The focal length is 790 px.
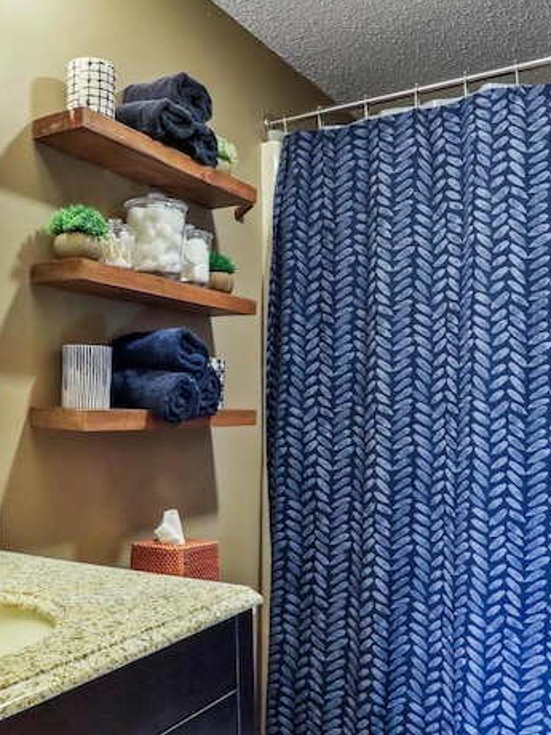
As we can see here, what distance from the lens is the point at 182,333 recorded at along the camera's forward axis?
1.63m

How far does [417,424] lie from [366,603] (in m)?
0.50

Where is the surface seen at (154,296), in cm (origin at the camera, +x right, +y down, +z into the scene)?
(-25, -15, 164)

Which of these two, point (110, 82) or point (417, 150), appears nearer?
point (110, 82)

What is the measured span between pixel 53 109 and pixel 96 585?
37.9 inches

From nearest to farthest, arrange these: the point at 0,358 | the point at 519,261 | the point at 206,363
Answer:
the point at 0,358
the point at 206,363
the point at 519,261

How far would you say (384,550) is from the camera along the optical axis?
2078 mm

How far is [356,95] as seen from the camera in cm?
268

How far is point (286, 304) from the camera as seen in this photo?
7.44 feet

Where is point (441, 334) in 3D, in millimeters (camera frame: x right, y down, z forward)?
(417, -79, 2052)

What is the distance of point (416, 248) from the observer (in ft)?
6.89

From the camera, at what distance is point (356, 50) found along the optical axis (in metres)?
2.37

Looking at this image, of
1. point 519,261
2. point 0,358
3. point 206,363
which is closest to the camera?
point 0,358

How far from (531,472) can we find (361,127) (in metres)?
1.01

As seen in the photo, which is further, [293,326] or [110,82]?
[293,326]

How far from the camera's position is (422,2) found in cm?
215

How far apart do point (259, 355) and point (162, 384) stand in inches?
29.8

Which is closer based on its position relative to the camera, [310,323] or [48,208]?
[48,208]

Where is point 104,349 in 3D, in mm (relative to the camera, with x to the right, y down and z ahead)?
(-339, -35, 1547)

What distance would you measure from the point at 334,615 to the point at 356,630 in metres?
0.07

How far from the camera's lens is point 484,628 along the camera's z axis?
1.96 metres

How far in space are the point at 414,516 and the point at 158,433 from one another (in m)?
0.70

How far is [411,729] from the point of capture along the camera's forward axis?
2.01m
